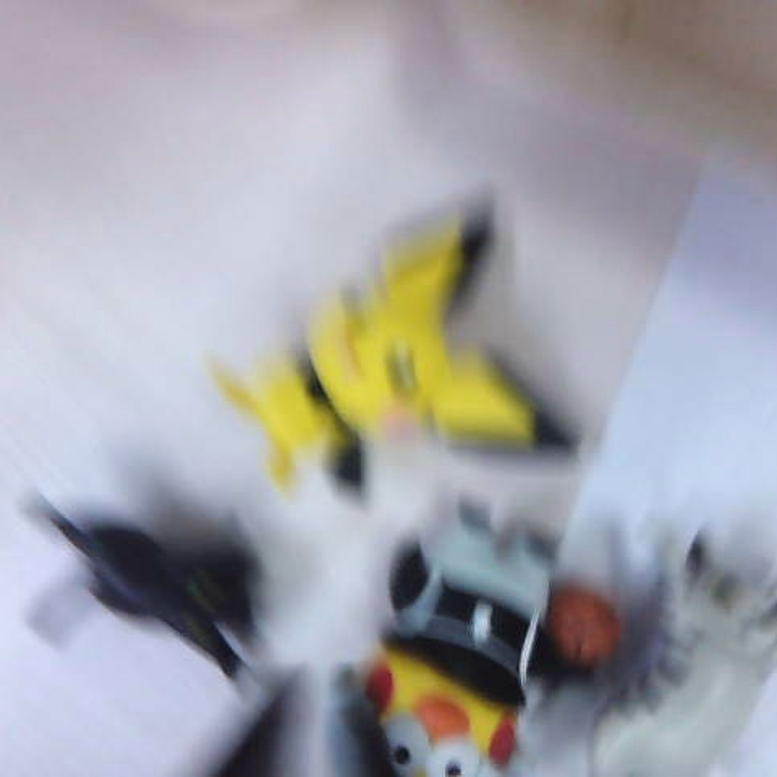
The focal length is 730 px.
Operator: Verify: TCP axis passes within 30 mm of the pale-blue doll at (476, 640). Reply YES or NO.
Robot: NO
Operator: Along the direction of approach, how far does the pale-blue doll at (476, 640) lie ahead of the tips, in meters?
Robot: 0.034 m
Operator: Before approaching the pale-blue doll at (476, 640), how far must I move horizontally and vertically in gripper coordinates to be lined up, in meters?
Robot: 0.024 m to the right, then 0.035 m down
